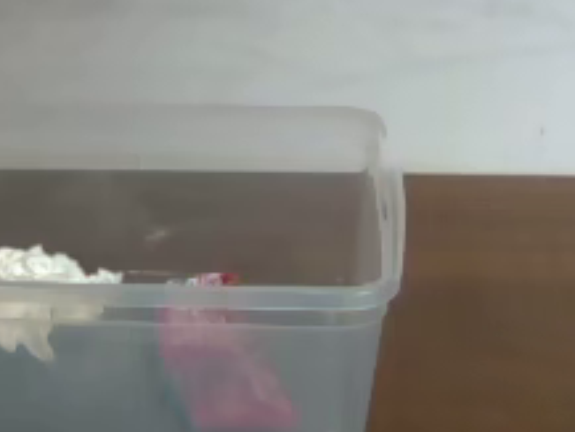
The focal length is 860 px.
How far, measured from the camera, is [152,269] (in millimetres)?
487

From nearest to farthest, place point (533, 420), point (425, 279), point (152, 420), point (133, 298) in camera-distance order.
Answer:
1. point (133, 298)
2. point (152, 420)
3. point (533, 420)
4. point (425, 279)

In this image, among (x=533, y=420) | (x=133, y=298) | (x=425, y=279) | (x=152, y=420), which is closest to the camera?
(x=133, y=298)

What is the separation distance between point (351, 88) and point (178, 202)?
191 millimetres

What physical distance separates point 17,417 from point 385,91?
37.0 centimetres

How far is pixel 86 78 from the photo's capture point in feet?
2.007

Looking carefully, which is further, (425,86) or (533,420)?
(425,86)

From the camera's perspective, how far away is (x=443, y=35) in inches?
23.19

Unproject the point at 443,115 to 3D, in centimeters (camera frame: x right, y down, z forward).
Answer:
(10.8, -6.9, 61.3)

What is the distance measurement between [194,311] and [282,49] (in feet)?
1.131

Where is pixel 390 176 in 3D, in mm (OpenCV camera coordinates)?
(43, -16, 371)

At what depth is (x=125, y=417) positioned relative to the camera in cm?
31.9

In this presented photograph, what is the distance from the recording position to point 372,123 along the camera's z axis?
1.427 ft

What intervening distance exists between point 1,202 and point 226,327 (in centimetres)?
23.6

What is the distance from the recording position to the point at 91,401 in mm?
315

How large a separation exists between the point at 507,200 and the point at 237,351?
34.4 cm

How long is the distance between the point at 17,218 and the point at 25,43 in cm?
17.6

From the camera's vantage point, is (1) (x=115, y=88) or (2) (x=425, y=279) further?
(1) (x=115, y=88)

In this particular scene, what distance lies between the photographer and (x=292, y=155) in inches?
17.75

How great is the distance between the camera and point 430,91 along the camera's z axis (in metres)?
0.607

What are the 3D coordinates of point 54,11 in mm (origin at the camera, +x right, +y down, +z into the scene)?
(-160, -138, 593)

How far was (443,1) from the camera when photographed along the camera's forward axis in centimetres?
58.0

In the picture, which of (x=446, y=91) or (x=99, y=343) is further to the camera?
(x=446, y=91)
